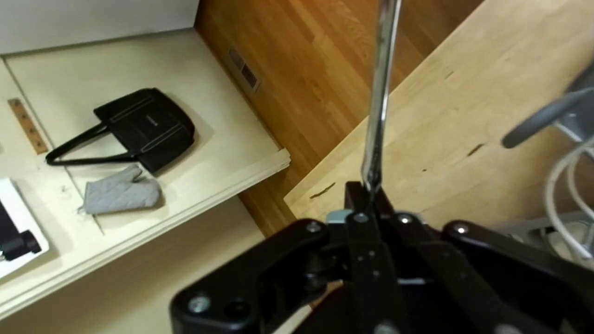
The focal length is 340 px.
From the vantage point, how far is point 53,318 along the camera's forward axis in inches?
71.91

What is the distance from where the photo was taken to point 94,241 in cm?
144.0

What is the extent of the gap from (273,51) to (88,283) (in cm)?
170.7

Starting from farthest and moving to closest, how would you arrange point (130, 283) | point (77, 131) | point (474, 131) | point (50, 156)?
1. point (130, 283)
2. point (77, 131)
3. point (50, 156)
4. point (474, 131)

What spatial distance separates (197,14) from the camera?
230.6 centimetres

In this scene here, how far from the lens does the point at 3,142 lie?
1.51 m

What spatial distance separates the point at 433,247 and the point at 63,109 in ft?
6.69

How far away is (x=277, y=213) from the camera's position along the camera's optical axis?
8.552ft

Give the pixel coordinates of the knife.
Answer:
[382, 88]

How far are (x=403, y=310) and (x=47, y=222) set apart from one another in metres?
1.72

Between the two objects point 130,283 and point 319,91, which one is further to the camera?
point 130,283

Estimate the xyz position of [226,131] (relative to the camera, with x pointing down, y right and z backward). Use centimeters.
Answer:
(-22.1, -44.7, -205.7)

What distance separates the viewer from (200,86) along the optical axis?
85.22 inches

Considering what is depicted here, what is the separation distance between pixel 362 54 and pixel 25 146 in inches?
61.43

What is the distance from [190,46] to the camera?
231.7cm

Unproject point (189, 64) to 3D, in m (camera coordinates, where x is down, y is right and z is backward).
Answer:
(-0.680, -0.724, -2.220)

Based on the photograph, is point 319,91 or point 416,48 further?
point 319,91

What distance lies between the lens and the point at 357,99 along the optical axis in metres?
1.61
